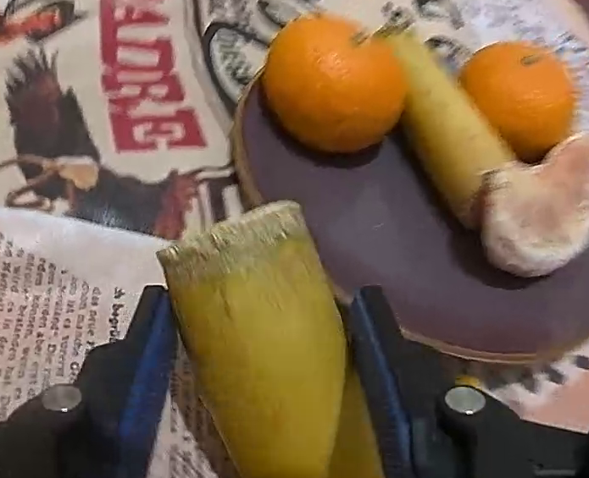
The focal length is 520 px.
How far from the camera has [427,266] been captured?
20.2cm

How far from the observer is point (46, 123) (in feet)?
0.599

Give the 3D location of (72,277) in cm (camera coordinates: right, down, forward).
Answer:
(-7.3, 1.4, 16.1)

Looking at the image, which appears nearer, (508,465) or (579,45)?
(508,465)

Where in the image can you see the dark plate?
(393, 301)

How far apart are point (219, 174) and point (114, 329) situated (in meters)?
0.073

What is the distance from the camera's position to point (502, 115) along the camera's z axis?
22.4cm

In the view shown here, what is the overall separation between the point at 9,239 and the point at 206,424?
87 millimetres

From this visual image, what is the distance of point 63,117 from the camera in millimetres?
187

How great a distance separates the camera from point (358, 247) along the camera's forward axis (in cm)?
19.8

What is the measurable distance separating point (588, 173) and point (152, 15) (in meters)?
0.229

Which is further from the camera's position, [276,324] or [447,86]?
[447,86]

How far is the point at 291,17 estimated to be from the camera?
11.67 inches

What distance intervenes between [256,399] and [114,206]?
98 millimetres

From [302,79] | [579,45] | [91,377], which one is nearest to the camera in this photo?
[91,377]

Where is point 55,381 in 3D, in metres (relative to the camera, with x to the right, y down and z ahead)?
(-0.070, 0.044, 0.140)

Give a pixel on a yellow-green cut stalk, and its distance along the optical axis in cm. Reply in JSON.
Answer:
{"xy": [275, 386], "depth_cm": 10.6}

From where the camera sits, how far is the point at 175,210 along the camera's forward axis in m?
0.183

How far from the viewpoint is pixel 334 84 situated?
0.198 metres
